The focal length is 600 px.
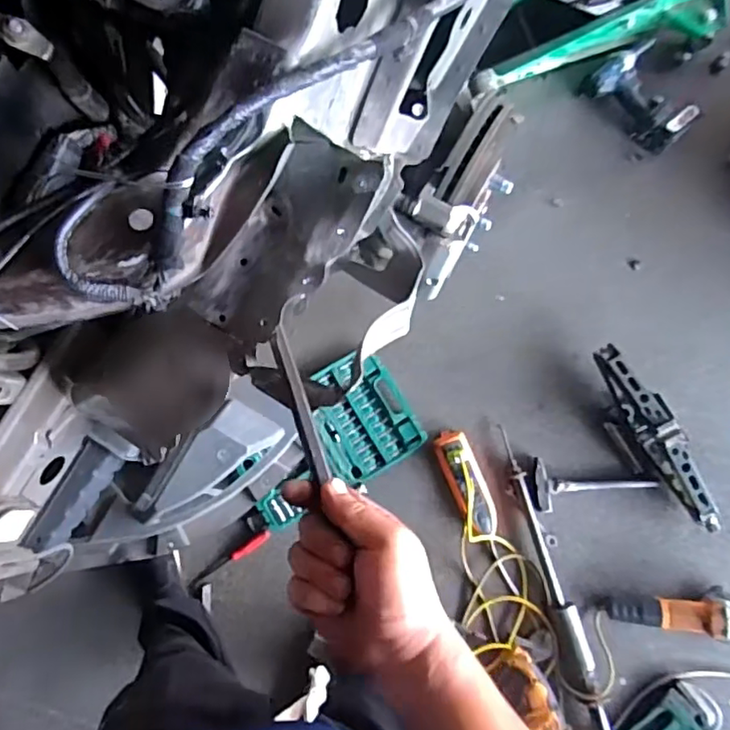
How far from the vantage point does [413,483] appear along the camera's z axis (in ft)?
4.258

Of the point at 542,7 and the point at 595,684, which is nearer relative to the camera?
the point at 595,684

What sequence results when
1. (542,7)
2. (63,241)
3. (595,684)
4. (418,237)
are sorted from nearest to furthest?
(63,241) → (418,237) → (595,684) → (542,7)

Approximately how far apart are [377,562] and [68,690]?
1.259 m

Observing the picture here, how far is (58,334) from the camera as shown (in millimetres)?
633

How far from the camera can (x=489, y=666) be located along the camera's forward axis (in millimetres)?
1237

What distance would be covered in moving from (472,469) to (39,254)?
1084 mm

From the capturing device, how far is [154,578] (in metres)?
1.215

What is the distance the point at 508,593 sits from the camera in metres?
1.278

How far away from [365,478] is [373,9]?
104.1 cm

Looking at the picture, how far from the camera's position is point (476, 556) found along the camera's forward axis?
1.300 meters

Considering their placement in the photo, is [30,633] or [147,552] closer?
[147,552]

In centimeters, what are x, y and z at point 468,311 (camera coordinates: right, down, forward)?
(22.6, -12.0, 134.1)

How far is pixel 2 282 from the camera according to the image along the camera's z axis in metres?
0.312

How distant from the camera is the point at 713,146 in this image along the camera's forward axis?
57.34 inches

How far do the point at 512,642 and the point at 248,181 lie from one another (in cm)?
118.0

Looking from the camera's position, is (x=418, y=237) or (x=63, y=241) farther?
(x=418, y=237)

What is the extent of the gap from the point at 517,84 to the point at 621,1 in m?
0.273

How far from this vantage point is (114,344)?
0.636 meters

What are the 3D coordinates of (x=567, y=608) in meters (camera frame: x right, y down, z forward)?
(0.410, 0.493, 1.253)

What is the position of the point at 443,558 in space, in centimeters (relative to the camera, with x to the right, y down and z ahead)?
(16.3, 41.0, 128.9)

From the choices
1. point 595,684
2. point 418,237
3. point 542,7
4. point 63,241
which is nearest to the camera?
point 63,241

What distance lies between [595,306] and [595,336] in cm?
7.0
